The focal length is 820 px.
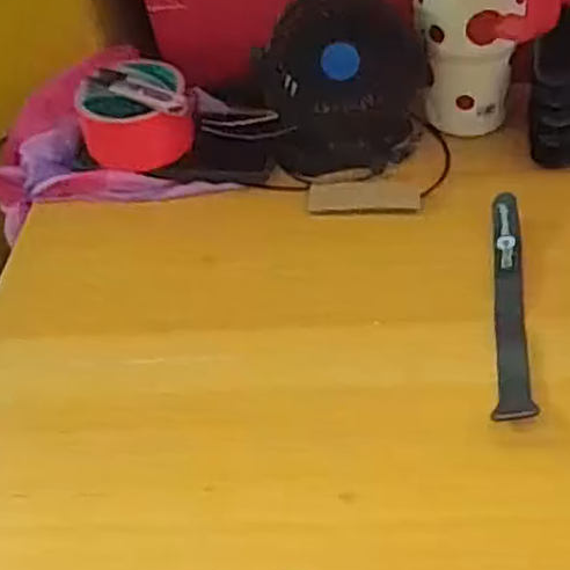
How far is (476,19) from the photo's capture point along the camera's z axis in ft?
1.935

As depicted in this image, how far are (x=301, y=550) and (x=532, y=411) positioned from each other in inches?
6.06

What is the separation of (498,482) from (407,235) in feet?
0.679

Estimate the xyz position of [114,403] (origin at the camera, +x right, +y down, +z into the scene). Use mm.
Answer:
(-104, 72, 520)

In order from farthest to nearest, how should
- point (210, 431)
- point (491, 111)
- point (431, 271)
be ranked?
point (491, 111), point (431, 271), point (210, 431)

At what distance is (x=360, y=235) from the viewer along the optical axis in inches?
23.98

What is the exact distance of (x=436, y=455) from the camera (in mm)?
479

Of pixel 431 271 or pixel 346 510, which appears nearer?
pixel 346 510

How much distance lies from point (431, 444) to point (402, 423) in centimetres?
2.2

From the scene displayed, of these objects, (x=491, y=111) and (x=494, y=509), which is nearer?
(x=494, y=509)

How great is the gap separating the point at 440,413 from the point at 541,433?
0.199ft

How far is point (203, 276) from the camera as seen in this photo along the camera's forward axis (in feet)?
2.001

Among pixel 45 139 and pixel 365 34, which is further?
pixel 45 139

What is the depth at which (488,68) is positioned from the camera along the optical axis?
0.621 m

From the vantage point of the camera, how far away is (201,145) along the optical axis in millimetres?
689

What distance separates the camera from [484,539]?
45.1cm

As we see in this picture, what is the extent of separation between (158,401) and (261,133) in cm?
26.0

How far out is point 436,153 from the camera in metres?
0.656

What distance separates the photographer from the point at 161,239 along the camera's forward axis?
2.083 feet

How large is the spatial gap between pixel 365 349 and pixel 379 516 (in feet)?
0.371

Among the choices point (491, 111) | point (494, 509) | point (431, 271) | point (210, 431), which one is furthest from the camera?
point (491, 111)

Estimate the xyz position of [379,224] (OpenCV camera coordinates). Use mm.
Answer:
(71, -46, 614)

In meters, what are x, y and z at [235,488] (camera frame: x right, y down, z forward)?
(-0.027, 0.117, 0.483)
